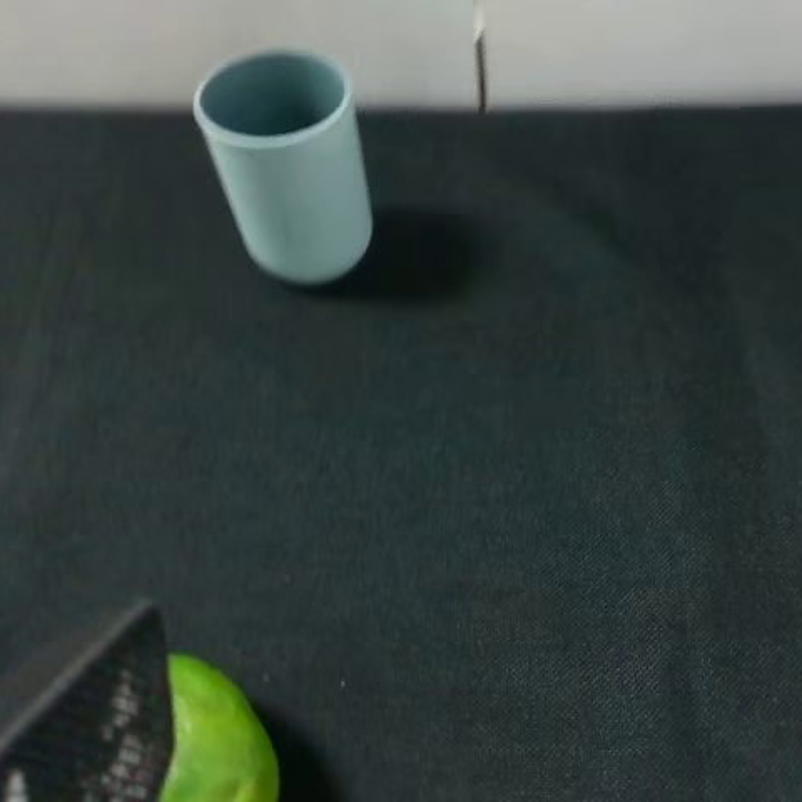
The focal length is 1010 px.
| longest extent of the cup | 0.114 metres |
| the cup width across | 0.068 metres |
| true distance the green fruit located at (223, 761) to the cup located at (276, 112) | 0.321 metres |
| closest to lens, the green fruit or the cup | the green fruit |
